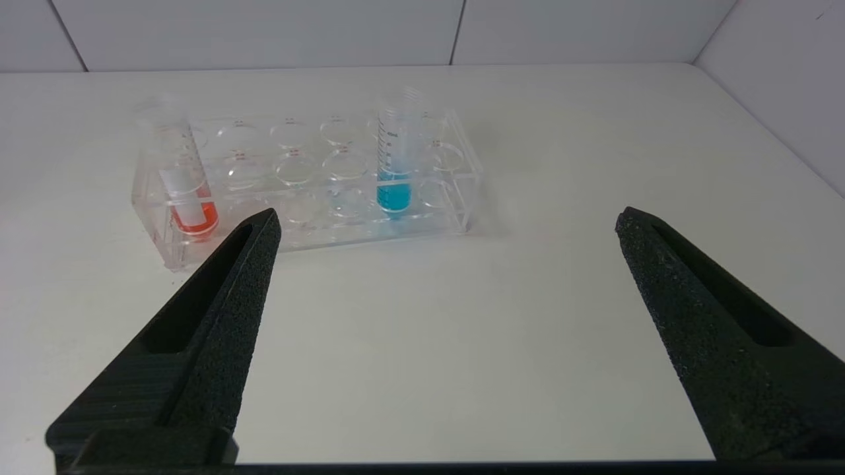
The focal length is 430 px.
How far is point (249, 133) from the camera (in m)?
0.419
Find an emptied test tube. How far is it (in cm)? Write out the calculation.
Position in the image: (180, 170)
Edges: (158, 173), (200, 160)
Apparent size = √((200 - 158)² + (173 - 160)²) = 44 px
Actual size ≈ 2.7 cm
Depth = focal length · actual size / apparent size = 430 · 2.7 / 44 = 26.4 cm
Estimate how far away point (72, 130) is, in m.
0.389
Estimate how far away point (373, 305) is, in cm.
33.4
